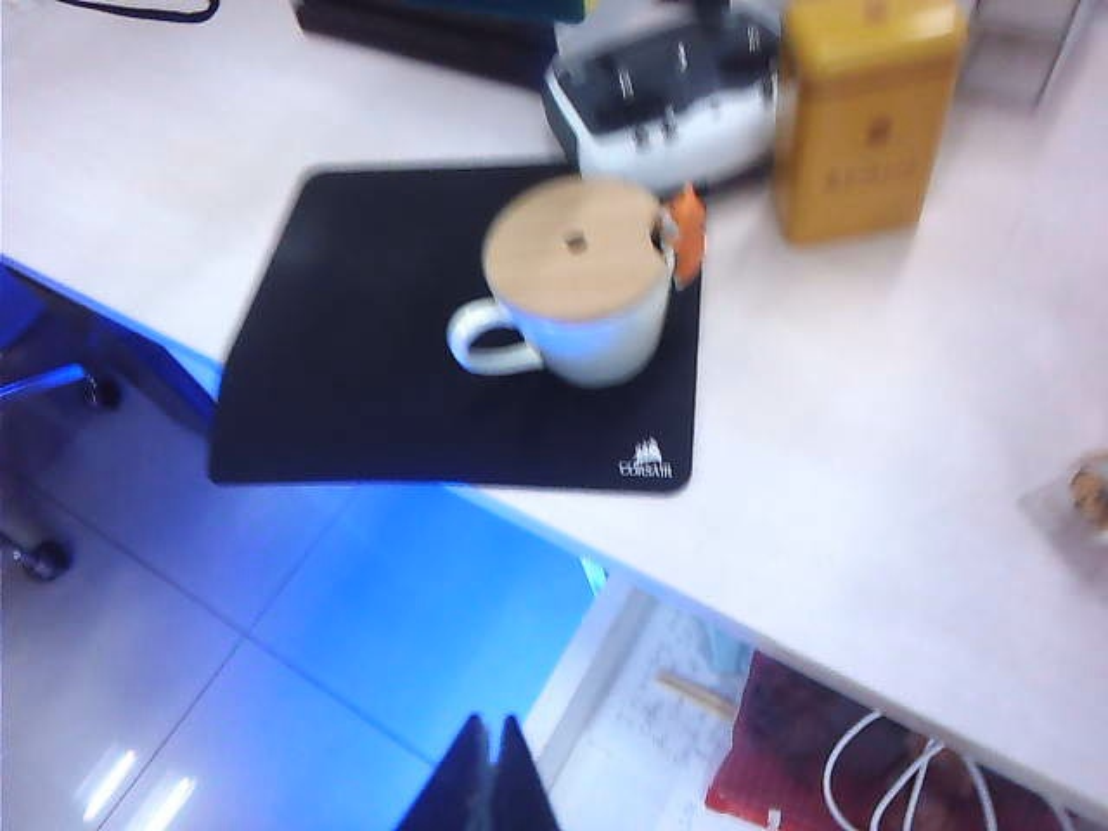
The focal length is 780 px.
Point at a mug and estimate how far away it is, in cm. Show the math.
Location: (579, 277)
Opposite edges: (552, 370), (575, 176)
Span in pixels = sqrt((575 - 552)^2 + (370 - 176)^2) = 195 px
True span: about 11.2 cm
Depth = focal length * true span / span in pixels = 780 * 11.2 / 195 = 44.8 cm
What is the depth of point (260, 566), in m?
1.323
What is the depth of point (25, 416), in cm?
160.4
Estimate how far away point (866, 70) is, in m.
0.401
